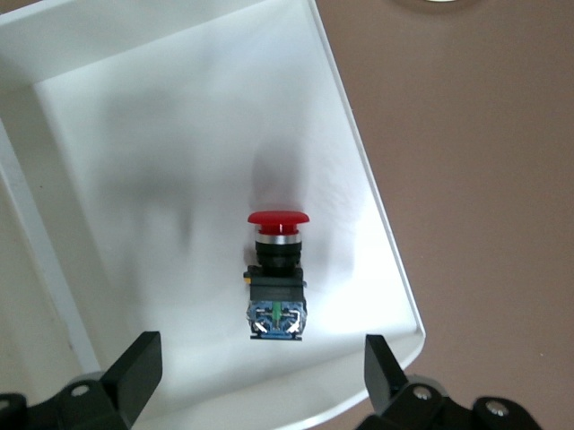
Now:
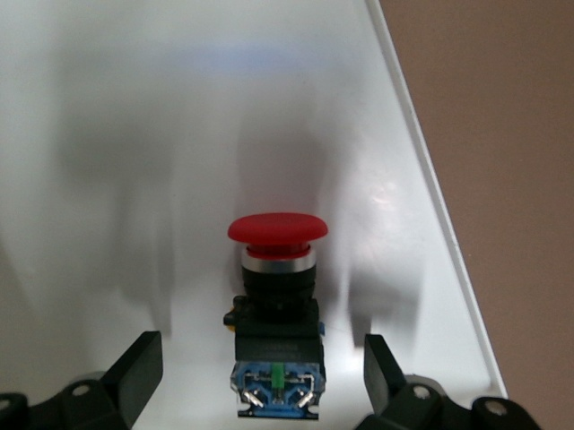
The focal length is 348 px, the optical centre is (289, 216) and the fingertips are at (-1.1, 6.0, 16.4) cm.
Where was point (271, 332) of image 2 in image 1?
[273, 281]
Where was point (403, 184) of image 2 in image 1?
[358, 194]
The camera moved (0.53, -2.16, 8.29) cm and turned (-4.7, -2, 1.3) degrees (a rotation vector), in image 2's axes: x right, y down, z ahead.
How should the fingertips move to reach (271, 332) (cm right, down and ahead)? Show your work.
In image 1: (273, 281)
Lens distortion: small
With the camera's turn undone = (273, 281) rotated by (4.7, 2, -1.3) degrees = (286, 252)
Parallax in y = 252 - 332 = -80 px
Pixels from centre = 252 - 216 = 36 px
Depth = (focal length · move down - pixels from centre · move ahead) / parallax = (348 · (-2.16) - 36 · 8.29) / (-80) = (-751.68 - 298.44) / (-80) = -1050.12 / (-80) = 13.1 cm
Right of the camera = (x - centre x) · depth / focal length = (271 - 289) · 13.1 / 348 = -0.7 cm
Down from the camera = (y - centre y) · depth / focal length = (332 - 216) · 13.1 / 348 = 4.4 cm
From the fingertips = (right, down, depth) - fingertips = (-0.7, 4.4, 13.1) - (-1.1, 6.0, 16.4) = (0.4, -1.6, -3.3) cm
Between the fingers? no
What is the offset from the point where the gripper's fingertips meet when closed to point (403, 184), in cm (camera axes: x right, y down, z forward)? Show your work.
In image 1: (358, 194)
Lens distortion: small
With the camera's turn undone = (358, 194) rotated by (4.7, 2, -1.3) degrees = (371, 163)
Parallax in x = 371 - 403 = -32 px
Pixels from centre = 371 - 289 = 82 px
Depth = (focal length · move right - pixels from centre · move ahead) / parallax = (348 · 0.53 - 82 · 8.29) / (-32) = (184.44 - 679.78) / (-32) = -495.34 / (-32) = 15.5 cm
Right of the camera = (x - centre x) · depth / focal length = (403 - 289) · 15.5 / 348 = 5.1 cm
Down from the camera = (y - centre y) · depth / focal length = (184 - 216) · 15.5 / 348 = -1.4 cm
From the fingertips = (right, down, depth) - fingertips = (5.1, -1.4, 15.5) - (-1.1, 6.0, 16.4) = (6.2, -7.4, -0.9) cm
Between the fingers? no
